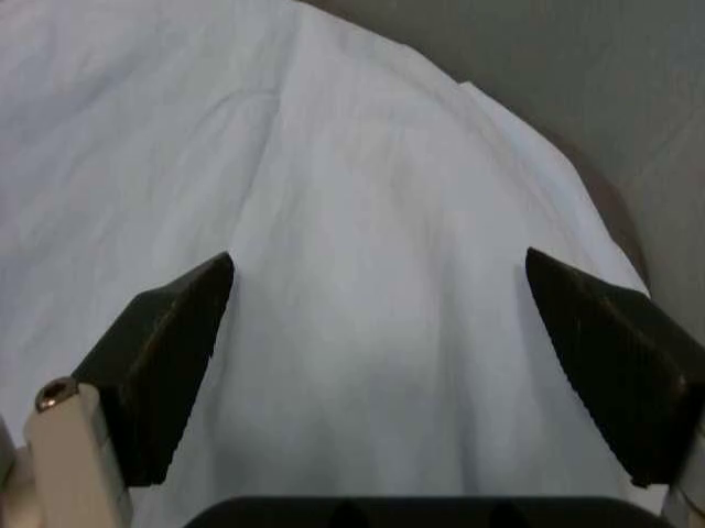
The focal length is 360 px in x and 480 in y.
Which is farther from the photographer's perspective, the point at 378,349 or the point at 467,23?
the point at 467,23

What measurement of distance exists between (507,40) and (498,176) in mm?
271

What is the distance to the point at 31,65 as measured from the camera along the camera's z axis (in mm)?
138

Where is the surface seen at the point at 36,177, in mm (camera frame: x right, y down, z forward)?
(-114, -24, 129)

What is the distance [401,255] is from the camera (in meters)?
0.139

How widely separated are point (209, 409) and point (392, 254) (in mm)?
76

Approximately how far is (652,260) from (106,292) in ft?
1.320

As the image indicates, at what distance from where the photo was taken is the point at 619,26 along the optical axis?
0.322 m

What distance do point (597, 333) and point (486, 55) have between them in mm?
350

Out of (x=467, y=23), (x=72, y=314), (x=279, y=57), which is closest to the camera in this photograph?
(x=72, y=314)

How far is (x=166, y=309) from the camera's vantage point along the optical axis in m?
0.086

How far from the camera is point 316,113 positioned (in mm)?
164

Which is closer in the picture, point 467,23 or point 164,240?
point 164,240

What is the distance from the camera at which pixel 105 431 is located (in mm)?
66

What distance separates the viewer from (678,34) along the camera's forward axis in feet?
1.019

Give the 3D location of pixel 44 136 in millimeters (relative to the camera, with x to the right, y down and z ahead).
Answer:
(-115, -37, 134)

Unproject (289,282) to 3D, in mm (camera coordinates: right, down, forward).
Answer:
(-23, 4, 133)

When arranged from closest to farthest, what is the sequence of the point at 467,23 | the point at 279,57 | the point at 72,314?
the point at 72,314
the point at 279,57
the point at 467,23

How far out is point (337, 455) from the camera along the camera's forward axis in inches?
4.51

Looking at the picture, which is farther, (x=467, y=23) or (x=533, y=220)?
(x=467, y=23)

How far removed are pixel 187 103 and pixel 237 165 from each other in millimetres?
33

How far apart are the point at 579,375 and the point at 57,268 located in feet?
0.541

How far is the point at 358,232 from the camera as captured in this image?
14.2cm
